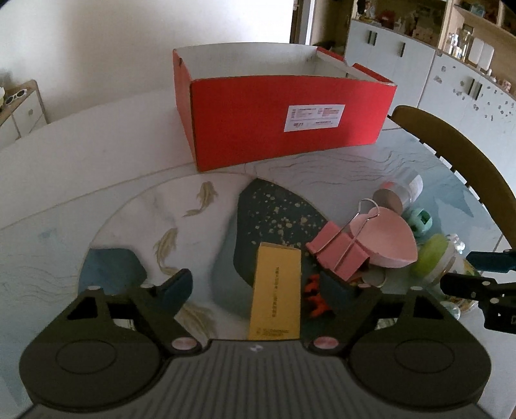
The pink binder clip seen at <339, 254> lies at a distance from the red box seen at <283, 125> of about 15 cm.
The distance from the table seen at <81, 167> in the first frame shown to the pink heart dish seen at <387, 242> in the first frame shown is 36 cm.
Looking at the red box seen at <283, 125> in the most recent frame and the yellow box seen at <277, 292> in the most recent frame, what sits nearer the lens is the yellow box.
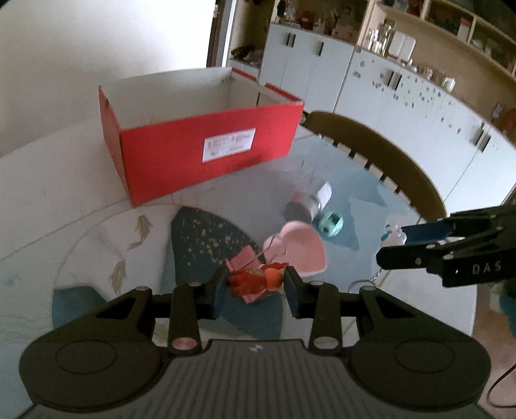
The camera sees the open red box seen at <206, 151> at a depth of 29 cm.
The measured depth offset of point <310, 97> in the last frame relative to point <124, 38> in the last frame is 125 cm.
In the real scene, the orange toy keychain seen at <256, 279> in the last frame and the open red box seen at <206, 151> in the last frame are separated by 20 cm, point to point.
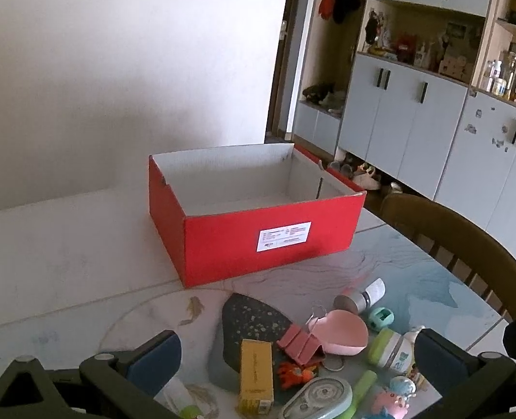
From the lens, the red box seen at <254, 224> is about 44 cm away.
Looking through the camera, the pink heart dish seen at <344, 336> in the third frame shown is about 37 cm away.
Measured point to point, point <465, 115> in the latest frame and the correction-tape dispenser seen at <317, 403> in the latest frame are 200 cm apart.
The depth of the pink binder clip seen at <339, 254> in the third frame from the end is 17 cm.
